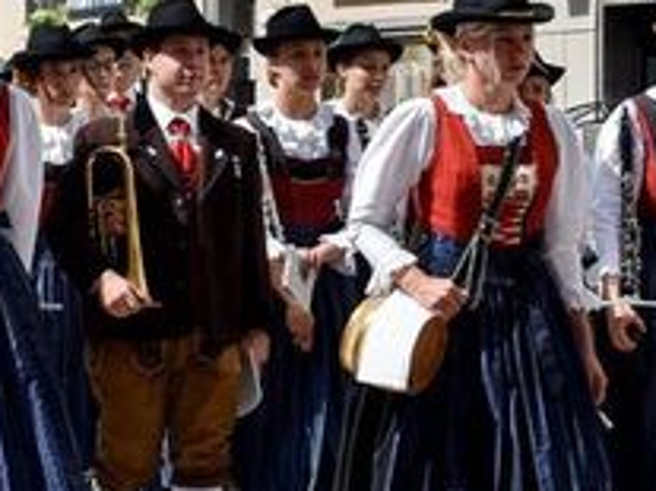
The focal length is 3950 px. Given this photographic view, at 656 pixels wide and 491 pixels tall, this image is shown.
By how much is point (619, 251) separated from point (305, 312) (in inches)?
43.5

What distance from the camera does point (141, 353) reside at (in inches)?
470

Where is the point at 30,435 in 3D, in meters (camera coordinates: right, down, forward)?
(-0.74, 0.47, 9.75)

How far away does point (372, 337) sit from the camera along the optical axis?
10.3 metres

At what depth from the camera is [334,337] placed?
13152mm

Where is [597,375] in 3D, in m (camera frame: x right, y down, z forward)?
(0.70, 0.34, 10.28)

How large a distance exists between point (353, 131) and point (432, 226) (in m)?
2.99

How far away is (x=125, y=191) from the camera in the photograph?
11789 mm

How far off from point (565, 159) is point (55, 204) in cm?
206

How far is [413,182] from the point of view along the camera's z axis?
10.4m

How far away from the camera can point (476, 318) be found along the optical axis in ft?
33.7

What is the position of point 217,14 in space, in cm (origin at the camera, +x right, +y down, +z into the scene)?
(-79, -165, 2813)

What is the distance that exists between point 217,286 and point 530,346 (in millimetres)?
1853

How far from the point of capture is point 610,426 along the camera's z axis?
40.4ft

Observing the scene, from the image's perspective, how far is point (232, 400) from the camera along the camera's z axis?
12041 millimetres

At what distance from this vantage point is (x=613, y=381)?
12.4m

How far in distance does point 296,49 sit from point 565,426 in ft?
10.4

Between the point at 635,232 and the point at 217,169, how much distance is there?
128 centimetres
